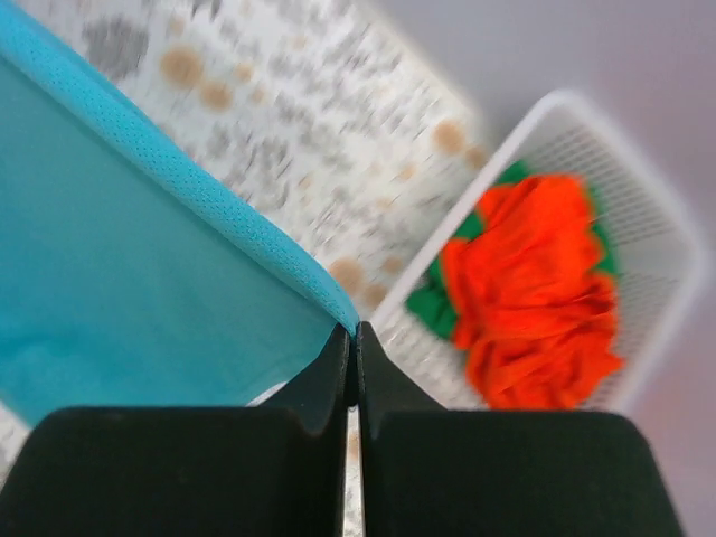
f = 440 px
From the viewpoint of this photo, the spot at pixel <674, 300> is 460 millimeters away.
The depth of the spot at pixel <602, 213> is 505 millimeters.
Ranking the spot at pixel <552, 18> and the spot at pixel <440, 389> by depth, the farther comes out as the spot at pixel <440, 389>.
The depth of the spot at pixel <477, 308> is 426 millimeters.
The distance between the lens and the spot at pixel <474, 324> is 438 millimeters.
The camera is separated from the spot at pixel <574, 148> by 456 millimeters.
